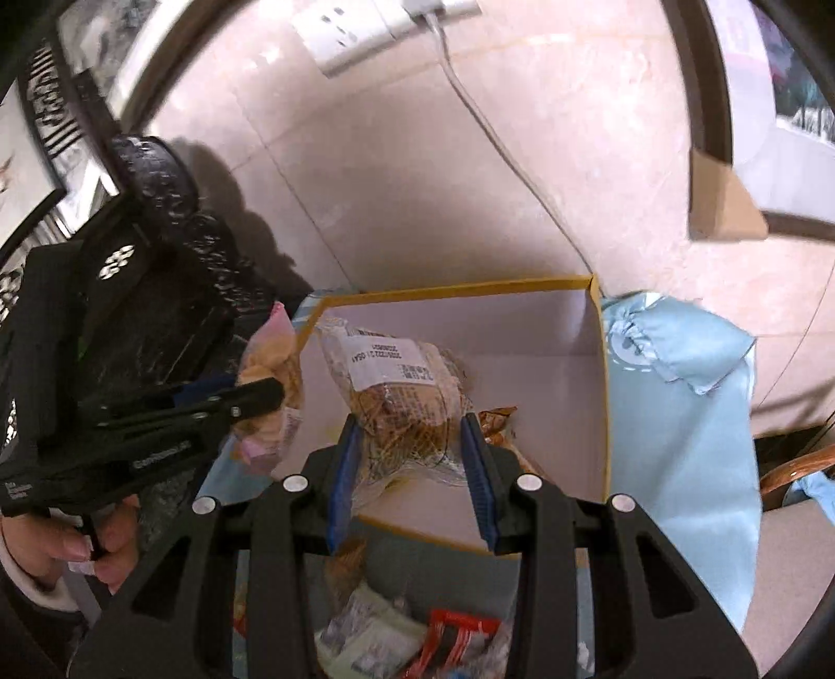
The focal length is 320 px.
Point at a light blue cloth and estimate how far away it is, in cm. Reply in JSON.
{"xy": [679, 364], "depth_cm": 26.5}
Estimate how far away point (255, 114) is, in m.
0.293
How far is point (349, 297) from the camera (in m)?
0.381
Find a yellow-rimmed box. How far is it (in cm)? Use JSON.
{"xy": [526, 340], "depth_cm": 34.1}
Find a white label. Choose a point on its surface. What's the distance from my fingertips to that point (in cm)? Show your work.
Where the fingertips would meet: pixel (416, 431), depth ≈ 12.9 cm
White label: pixel (375, 359), depth ≈ 12.2 cm
Ahead = object depth - fingertip depth = 12.2 - 12.9 = -0.7 cm
Right of the fingertips ≈ -1.6 cm
Down from the fingertips ≈ -3.0 cm
Distance = sqrt(ahead^2 + right^2 + down^2) = sqrt((-0.7)^2 + (-1.6)^2 + (-3.0)^2) = 3.5 cm
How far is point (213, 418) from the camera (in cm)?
12.2
